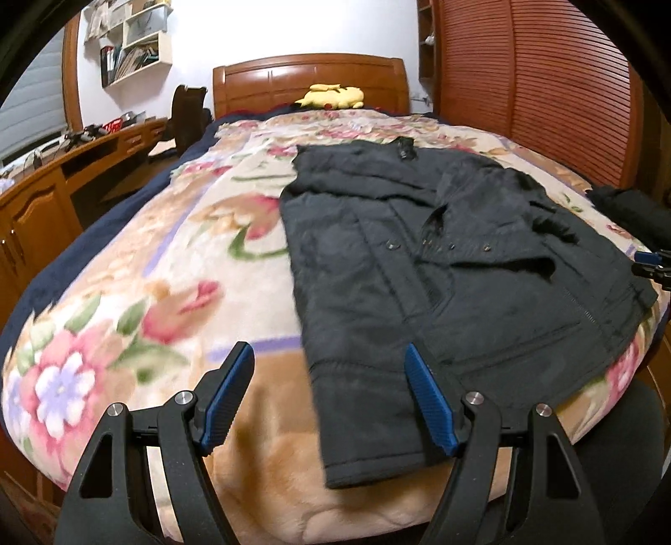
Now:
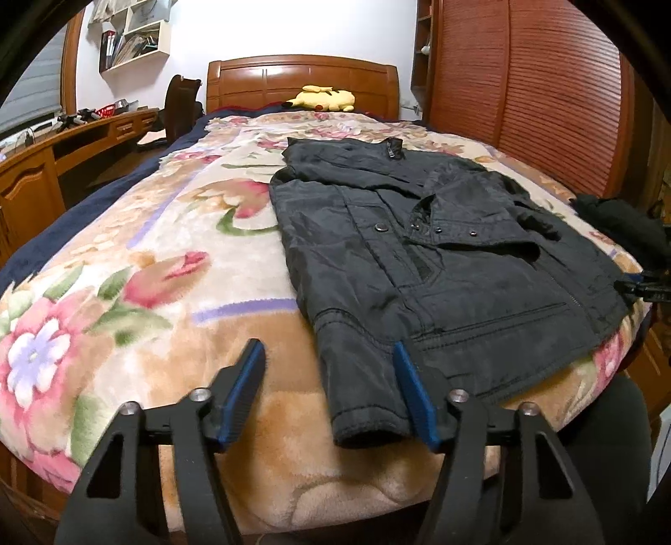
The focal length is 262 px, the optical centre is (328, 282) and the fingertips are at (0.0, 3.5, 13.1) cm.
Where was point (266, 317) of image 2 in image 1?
[276, 358]
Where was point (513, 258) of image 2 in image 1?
[527, 275]
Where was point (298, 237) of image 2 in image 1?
[305, 268]
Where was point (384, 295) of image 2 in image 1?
[393, 327]
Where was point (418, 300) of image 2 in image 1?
[427, 331]
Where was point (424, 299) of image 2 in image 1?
[433, 329]
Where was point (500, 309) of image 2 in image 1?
[510, 337]
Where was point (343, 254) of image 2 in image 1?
[352, 280]
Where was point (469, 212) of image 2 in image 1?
[483, 223]
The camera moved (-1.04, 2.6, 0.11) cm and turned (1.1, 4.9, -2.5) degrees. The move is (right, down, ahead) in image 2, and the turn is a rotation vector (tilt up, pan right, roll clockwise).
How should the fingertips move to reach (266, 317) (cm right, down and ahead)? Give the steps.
In image 1: (276, 358)
Lens distortion: small
Corrected for the turn = (276, 358) rotated by (-1.1, -4.9, 2.5) degrees = (248, 362)
Parallax in y = 362 - 317 = 45 px
Pixels from centre = 362 - 282 = 80 px
Depth = (focal length * move down - pixels from centre * move ahead) / parallax = (262 * 2.6 - 80 * 0.11) / 45 = (681.2 - 8.8) / 45 = 672.4 / 45 = 14.9 cm
Right of the camera = (x - centre x) * depth / focal length = (266 - 328) * 14.9 / 262 = -3.5 cm
Down from the camera = (y - centre y) * depth / focal length = (317 - 282) * 14.9 / 262 = 2.0 cm
From the fingertips = (right, down, depth) - fingertips = (-3.5, 2.0, 14.9) - (0.0, 3.5, 13.1) = (-3.5, -1.5, 1.8) cm
If I closed now, would that point be between the fingertips? no
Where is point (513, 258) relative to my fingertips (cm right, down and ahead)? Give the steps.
In image 1: (527, 275)
Lens distortion: too large to triangulate
Depth by eye ≈ 19.5 cm
Right of the camera ≈ 17.0 cm
Down from the camera ≈ -2.2 cm
From the fingertips = (right, down, depth) - fingertips = (17.0, -2.2, 19.5) - (0.0, 3.5, 13.1) = (17.0, -5.7, 6.4) cm
If I closed now, would that point be between the fingertips? no
